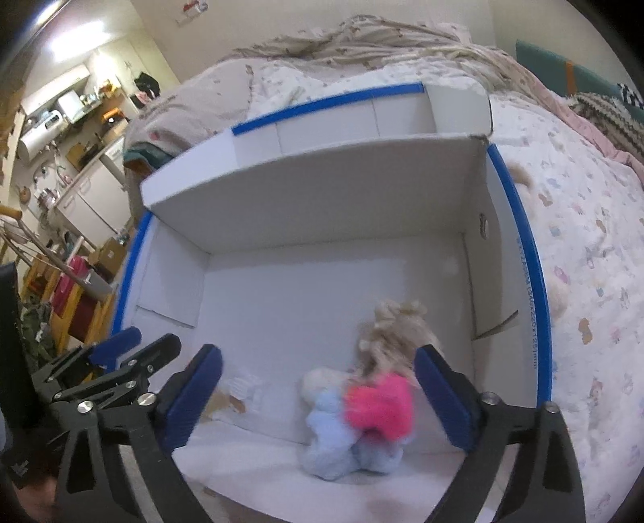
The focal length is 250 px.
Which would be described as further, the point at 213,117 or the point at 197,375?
the point at 213,117

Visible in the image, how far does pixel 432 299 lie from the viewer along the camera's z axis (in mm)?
213

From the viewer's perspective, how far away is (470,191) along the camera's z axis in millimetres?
167

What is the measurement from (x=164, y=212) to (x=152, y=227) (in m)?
0.02

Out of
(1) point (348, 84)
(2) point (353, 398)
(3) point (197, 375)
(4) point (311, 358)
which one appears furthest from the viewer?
(1) point (348, 84)

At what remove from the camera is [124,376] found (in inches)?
4.01

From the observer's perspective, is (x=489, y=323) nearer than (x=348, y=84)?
Yes

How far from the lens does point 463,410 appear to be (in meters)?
0.06

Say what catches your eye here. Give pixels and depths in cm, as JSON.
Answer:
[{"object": "light blue plush", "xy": [334, 439], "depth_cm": 13.1}, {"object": "pink toy", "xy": [380, 406], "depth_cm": 13.5}]

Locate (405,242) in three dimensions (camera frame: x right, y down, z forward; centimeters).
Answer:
(8.8, -3.8, 24.2)

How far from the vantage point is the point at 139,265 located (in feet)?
0.70

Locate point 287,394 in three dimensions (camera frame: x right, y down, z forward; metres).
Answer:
(-0.032, 0.112, 0.223)

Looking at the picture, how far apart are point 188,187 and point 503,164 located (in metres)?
0.25

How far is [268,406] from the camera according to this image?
0.22 meters

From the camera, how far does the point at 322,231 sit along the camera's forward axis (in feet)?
0.84

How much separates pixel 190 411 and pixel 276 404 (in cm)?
16.7

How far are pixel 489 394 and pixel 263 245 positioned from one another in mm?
277

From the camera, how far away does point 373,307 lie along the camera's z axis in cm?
22.9
